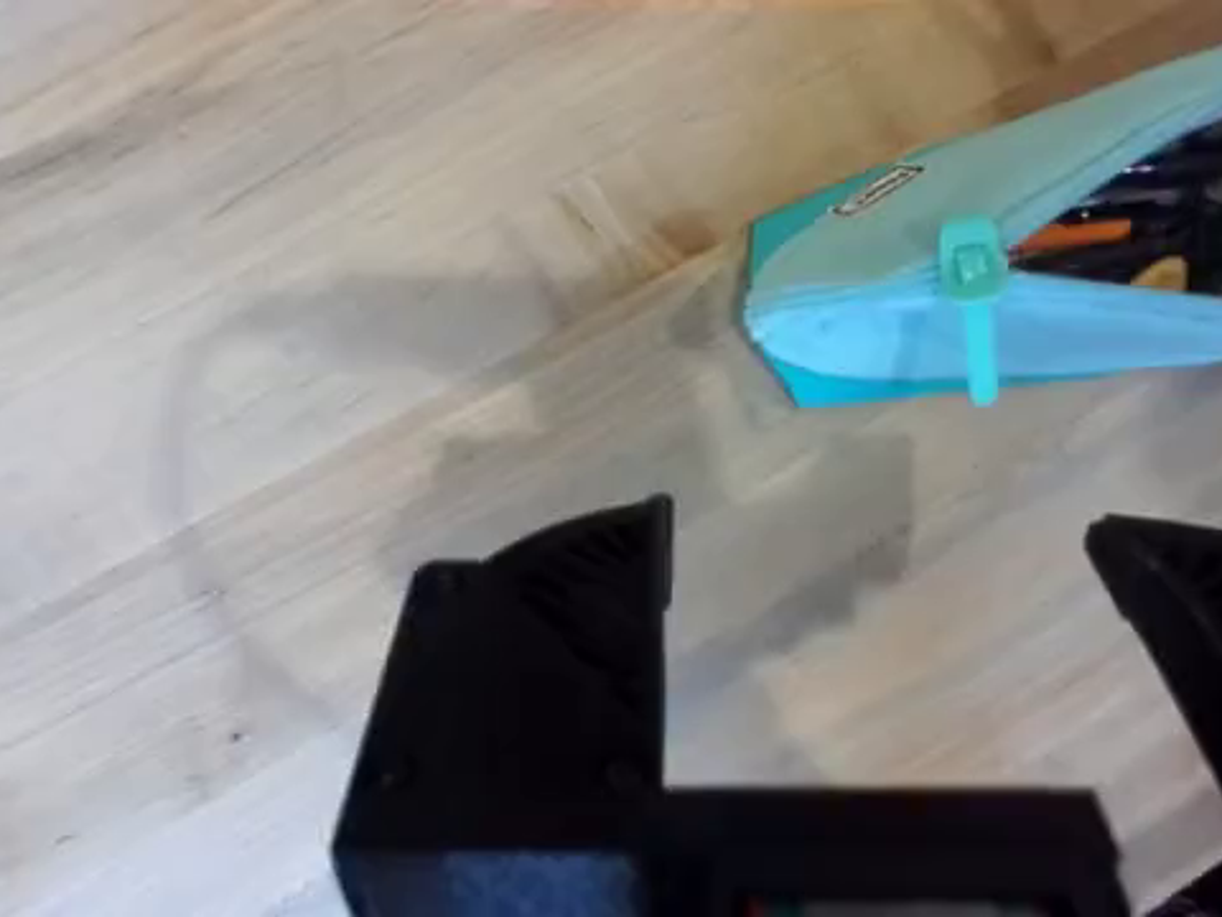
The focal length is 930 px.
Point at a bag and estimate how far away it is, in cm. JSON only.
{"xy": [894, 309], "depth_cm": 30.1}
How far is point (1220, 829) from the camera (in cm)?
43.3
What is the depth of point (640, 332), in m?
0.360
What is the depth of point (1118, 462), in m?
0.406
